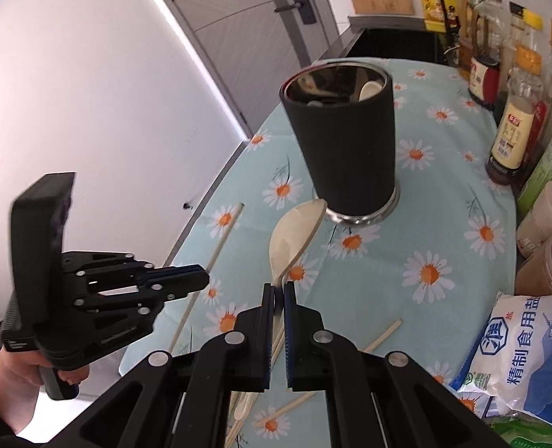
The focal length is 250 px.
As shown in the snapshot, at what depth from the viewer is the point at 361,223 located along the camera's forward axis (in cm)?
28.4

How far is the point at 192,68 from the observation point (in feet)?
4.363

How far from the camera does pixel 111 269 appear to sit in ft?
0.541

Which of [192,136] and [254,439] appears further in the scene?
[192,136]

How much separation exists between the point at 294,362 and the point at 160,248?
1.690 metres

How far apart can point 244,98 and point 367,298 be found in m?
1.642

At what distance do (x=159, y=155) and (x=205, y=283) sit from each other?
1440mm

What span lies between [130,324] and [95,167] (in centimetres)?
133.6

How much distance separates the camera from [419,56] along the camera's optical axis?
0.688m

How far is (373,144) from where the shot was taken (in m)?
0.196

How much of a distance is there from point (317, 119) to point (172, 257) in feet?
5.436

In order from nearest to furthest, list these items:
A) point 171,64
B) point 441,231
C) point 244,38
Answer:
point 441,231 < point 244,38 < point 171,64

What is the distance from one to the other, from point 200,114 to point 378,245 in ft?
5.337

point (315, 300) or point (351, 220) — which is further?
point (351, 220)

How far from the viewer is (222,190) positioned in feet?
1.348

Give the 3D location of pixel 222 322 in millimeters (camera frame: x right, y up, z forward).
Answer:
(-66, -122, 281)

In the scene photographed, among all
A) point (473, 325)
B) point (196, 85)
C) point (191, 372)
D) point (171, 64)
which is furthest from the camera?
point (196, 85)

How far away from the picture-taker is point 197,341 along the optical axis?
27.7cm

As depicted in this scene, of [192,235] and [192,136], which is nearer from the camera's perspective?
[192,235]

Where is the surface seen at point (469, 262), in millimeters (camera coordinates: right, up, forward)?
(217, -41, 208)

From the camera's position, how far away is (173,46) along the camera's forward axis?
3.769 ft

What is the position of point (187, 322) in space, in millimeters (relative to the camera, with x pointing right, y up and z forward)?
(-120, -133, 297)

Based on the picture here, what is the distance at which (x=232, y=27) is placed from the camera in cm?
102.4
